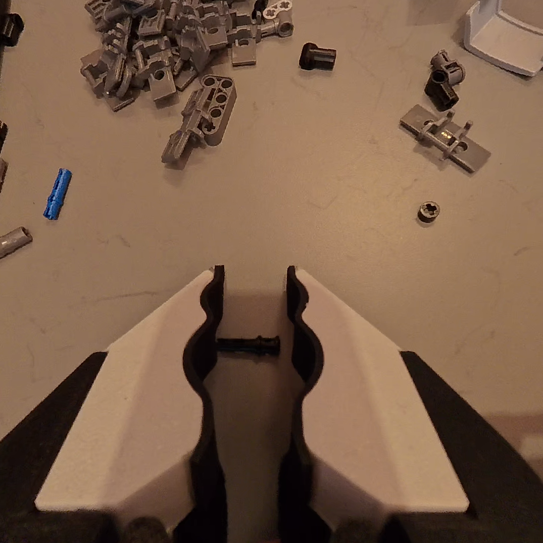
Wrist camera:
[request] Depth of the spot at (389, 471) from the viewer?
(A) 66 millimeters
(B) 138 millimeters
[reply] A
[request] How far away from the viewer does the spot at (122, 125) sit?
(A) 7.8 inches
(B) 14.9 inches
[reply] A
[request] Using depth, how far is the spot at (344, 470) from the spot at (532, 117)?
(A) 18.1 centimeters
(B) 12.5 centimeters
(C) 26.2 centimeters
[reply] A
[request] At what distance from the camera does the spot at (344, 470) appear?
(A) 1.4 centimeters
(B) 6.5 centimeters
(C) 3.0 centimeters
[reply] B
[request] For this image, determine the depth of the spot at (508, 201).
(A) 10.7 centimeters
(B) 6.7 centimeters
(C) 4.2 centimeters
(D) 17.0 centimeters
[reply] D
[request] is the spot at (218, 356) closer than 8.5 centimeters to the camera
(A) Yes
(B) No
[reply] B
